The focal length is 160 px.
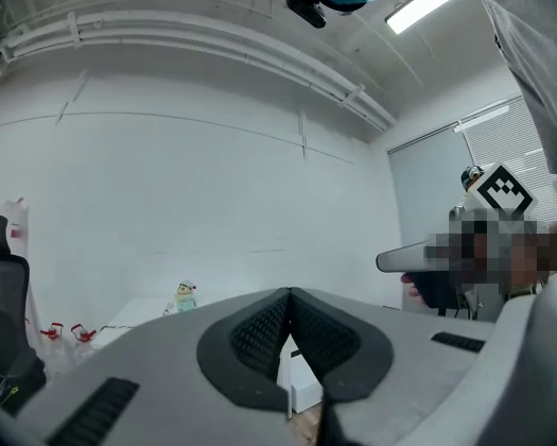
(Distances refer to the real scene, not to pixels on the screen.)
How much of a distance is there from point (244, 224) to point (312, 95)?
1.934 metres

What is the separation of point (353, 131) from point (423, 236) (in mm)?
1738

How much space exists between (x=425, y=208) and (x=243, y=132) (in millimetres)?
2143

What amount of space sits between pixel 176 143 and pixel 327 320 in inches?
54.86

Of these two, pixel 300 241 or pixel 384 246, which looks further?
pixel 384 246

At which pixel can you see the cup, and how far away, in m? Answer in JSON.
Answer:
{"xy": [188, 301], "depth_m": 0.579}

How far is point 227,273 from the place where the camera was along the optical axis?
1.112m

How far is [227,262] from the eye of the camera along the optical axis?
1.121 m

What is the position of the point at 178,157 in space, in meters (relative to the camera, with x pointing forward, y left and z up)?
(1.027, 0.740, 0.468)

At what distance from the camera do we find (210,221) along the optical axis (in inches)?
43.33

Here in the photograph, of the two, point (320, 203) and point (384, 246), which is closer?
point (320, 203)

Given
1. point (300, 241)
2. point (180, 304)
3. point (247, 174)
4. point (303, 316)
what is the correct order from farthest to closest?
point (300, 241) > point (247, 174) > point (180, 304) > point (303, 316)

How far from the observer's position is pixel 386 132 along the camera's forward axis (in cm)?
180.3

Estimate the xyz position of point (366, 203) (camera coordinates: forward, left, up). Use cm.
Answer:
(189.4, -114.4, 24.7)

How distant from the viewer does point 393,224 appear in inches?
71.31

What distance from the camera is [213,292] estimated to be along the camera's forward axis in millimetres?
1053

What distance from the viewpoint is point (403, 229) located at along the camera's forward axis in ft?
5.520

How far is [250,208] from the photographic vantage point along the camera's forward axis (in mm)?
1238
